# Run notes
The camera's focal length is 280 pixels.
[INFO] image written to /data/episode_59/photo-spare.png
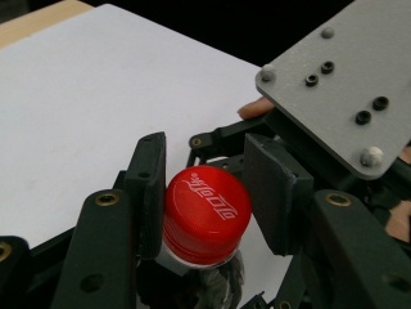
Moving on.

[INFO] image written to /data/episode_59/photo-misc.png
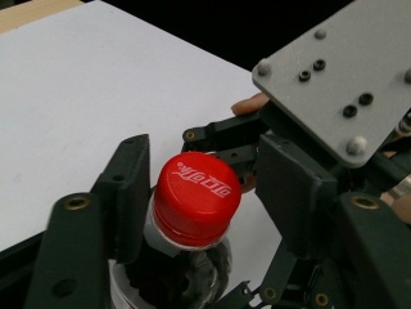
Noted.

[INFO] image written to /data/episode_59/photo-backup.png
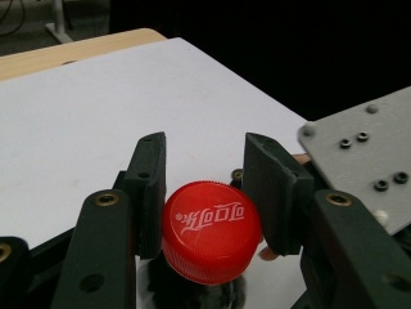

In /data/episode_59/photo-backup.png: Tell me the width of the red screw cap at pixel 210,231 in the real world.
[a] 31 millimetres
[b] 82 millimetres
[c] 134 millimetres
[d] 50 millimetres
a
